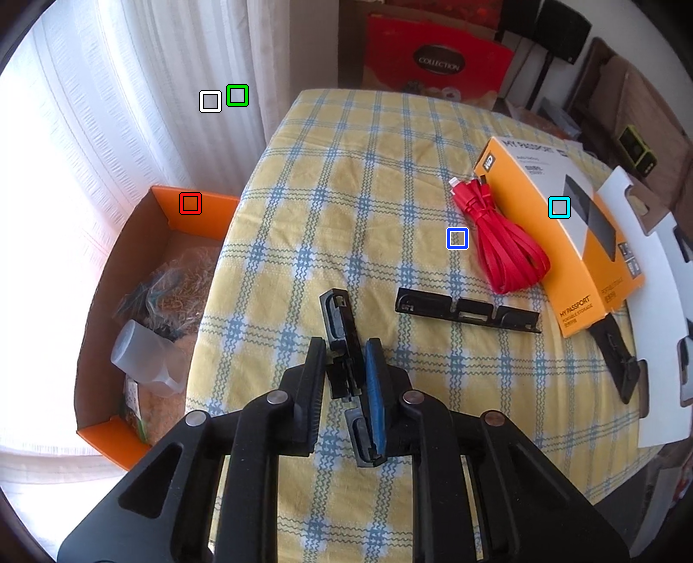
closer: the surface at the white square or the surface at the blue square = the surface at the blue square
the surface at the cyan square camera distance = 0.12 m
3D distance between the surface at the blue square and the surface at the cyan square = 0.07 m
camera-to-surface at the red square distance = 0.25 m
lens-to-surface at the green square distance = 0.25 m
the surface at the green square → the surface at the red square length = 0.14 m
